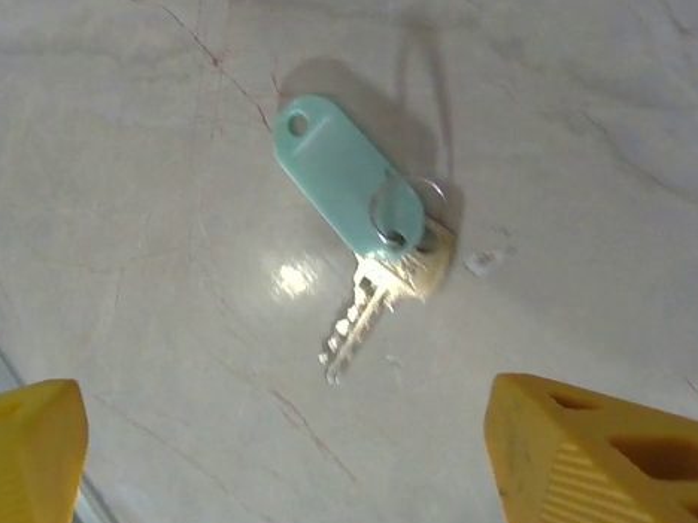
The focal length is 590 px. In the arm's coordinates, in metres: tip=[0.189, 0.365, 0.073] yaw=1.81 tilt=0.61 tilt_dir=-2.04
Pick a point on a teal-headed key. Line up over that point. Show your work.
Teal-headed key: pixel (322, 151)
Where the gripper would land: (397, 311)
Offset right in the picture ≈ -0.019 m
Offset up in the picture ≈ 0.041 m
Picture right, in the arm's axes = (cos(yaw), sin(yaw)) = (cos(1.81), sin(1.81)) = (-0.237, 0.972)
Picture up, in the arm's axes = (-sin(yaw), cos(yaw)) = (-0.972, -0.237)
Move = offset right × picture right + offset up × picture up = -0.019 × (-0.237, 0.972) + 0.041 × (-0.972, -0.237) = (-0.035, -0.028) m
Goal = tip + move = (0.189, 0.365) + (-0.035, -0.028) = (0.154, 0.337) m
Distance to move = √((-0.035)² + (-0.028)²) = 0.045 m
Lined up to begin with (within 0.02 m)? 0.045 ≥ 0.02, so no
